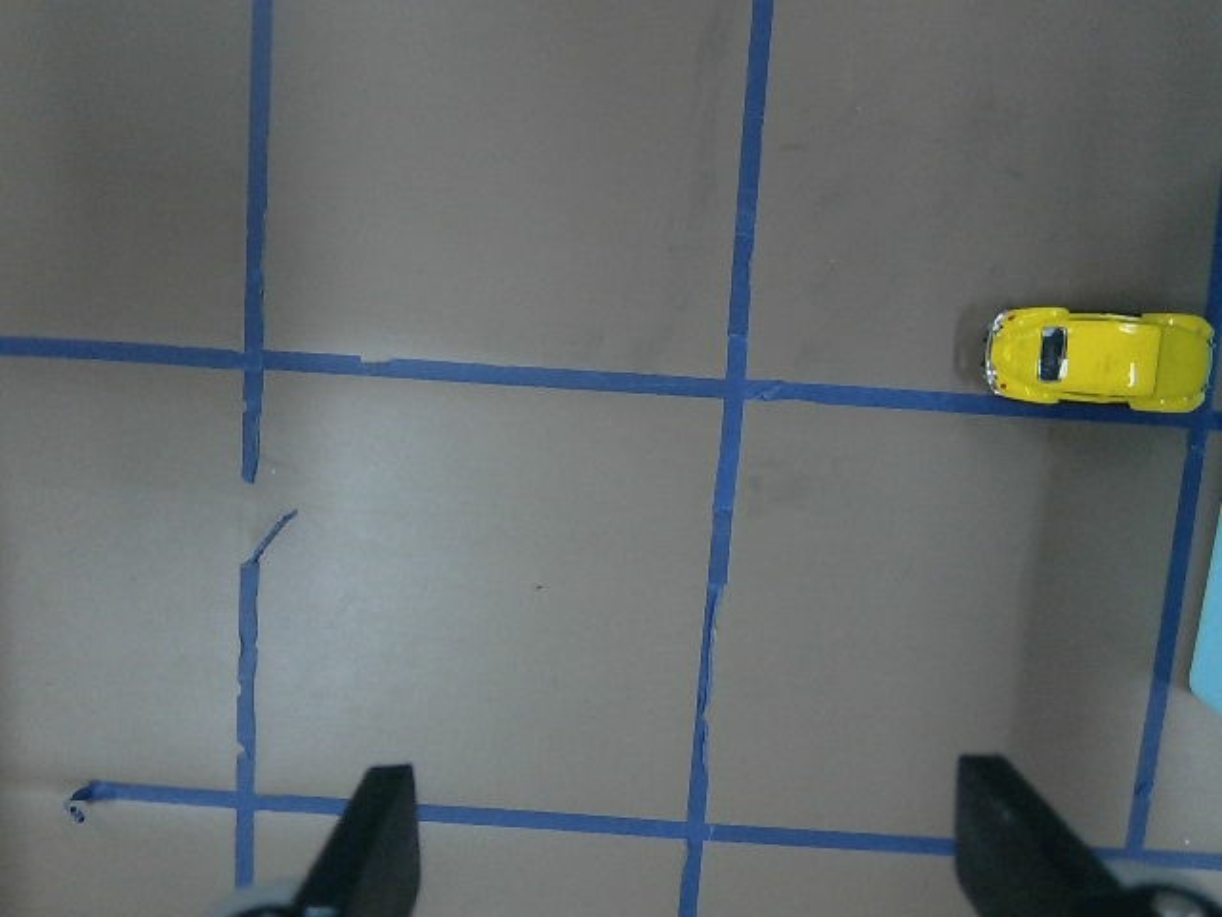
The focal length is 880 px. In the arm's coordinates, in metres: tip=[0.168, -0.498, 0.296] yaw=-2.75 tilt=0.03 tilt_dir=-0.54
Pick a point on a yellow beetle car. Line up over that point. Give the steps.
Yellow beetle car: at (1051, 354)
Where the gripper would land: (651, 531)
Offset right in the picture ≈ 0.190 m
Offset up in the picture ≈ 0.087 m
Picture right, in the arm's axes = (cos(yaw), sin(yaw)) = (cos(-2.75), sin(-2.75)) = (-0.924, -0.382)
Picture up, in the arm's axes = (-sin(yaw), cos(yaw)) = (0.382, -0.924)
Move = offset right × picture right + offset up × picture up = 0.190 × (-0.924, -0.382) + 0.087 × (0.382, -0.924) = (-0.142, -0.153) m
Target = tip + move = (0.168, -0.498) + (-0.142, -0.153) = (0.026, -0.651) m
Length of the move = √((-0.142)² + (-0.153)²) = 0.209 m
Lined up to begin with (within 0.02 m)? 0.209 ≥ 0.02, so no
